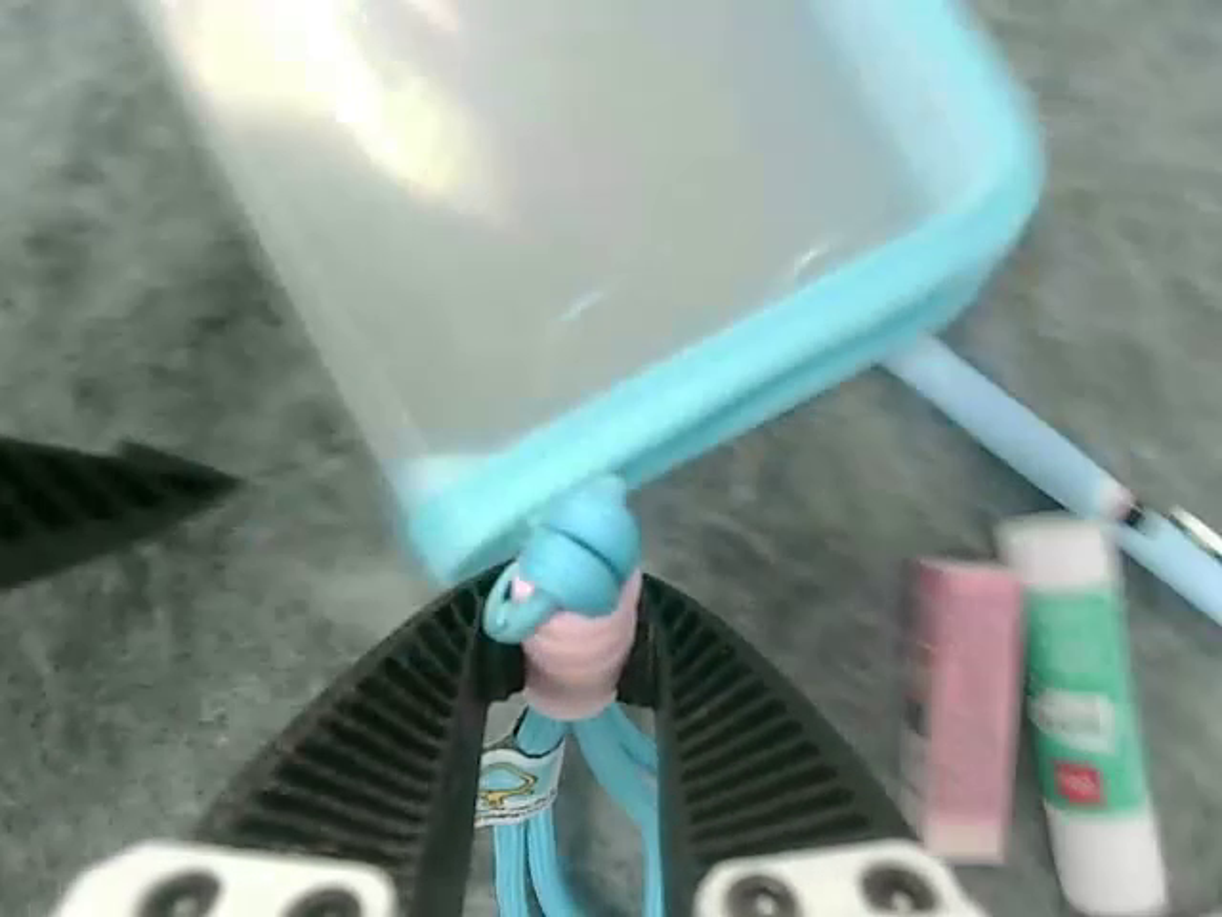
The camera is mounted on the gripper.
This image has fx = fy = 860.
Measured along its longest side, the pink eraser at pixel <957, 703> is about 5.9 centimeters.
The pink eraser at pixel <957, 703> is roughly 1.9 centimeters across.
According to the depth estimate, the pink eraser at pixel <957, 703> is 17.0 centimeters from the camera.
